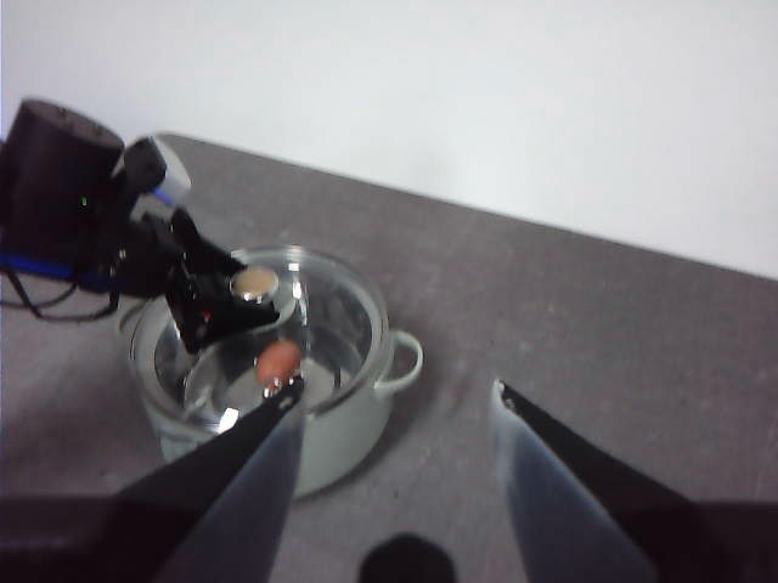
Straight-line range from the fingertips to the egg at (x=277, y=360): 43.9 cm.
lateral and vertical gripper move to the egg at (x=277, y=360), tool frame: Left by 12.1 cm; down by 19.4 cm.
